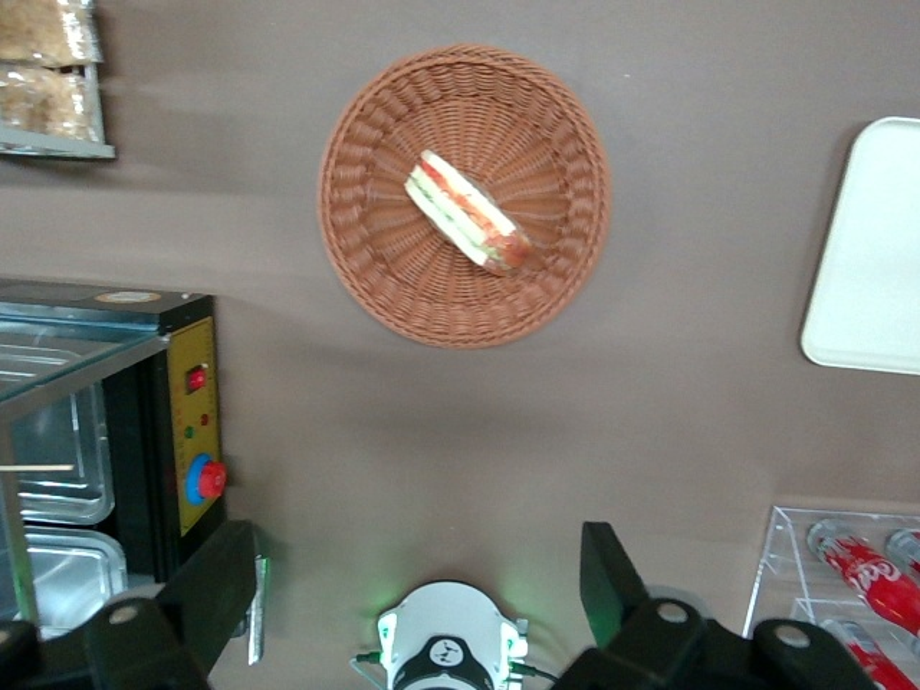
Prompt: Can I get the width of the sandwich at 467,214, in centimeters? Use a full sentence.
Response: To fit around the sandwich at 467,214, the fingers should spread 5.0 centimeters.

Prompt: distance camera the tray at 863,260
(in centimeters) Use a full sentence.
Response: The distance from the camera to the tray at 863,260 is 60.8 centimeters.

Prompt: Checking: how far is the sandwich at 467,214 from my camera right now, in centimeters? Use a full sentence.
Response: From where the picture was taken, the sandwich at 467,214 is about 51.4 centimeters away.

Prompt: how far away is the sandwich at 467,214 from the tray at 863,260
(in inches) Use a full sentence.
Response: distance from the tray at 863,260 to the sandwich at 467,214 is roughly 17.5 inches

